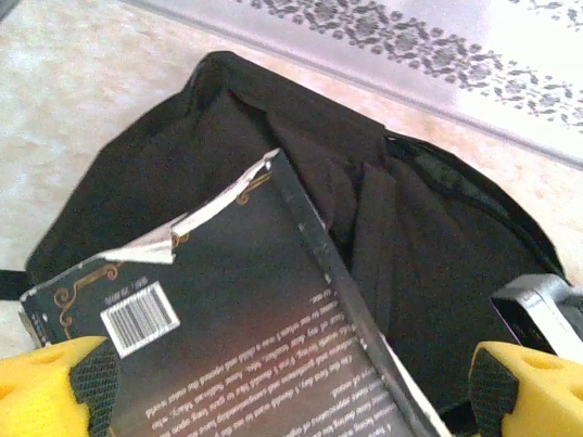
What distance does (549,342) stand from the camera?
186 mm

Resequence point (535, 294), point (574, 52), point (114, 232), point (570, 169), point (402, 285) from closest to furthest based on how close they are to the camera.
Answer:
point (535, 294) < point (114, 232) < point (402, 285) < point (574, 52) < point (570, 169)

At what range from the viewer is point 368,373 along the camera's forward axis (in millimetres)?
200

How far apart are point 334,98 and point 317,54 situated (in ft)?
0.272

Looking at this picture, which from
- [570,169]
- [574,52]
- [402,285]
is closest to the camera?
[402,285]

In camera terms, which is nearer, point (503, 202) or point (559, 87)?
point (503, 202)

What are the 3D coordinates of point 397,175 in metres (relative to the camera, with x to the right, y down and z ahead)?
(0.105, -0.043, 0.421)

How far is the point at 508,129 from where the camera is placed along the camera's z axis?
0.675 m

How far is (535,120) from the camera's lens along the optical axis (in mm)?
659

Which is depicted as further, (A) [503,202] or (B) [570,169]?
(B) [570,169]

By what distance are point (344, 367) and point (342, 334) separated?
1.5cm

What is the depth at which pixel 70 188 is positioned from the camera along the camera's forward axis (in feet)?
1.328

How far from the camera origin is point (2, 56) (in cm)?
45.4

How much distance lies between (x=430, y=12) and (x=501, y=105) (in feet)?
0.651

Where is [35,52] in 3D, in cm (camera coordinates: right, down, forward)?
(-28.8, -18.7, 46.9)

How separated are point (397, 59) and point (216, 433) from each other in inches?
21.78

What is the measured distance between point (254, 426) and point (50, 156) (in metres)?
0.347

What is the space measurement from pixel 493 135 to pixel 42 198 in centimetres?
62.2

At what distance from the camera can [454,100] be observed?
2.126 feet

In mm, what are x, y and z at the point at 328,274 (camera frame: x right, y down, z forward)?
(18, 27, 205)

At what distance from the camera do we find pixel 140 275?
0.204m

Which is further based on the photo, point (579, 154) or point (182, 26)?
point (579, 154)

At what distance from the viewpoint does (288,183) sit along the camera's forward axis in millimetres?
202
